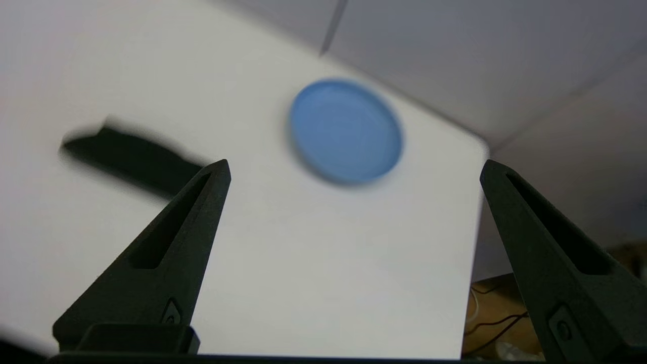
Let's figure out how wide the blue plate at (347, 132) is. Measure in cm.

19.9

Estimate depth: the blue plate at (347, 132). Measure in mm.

563

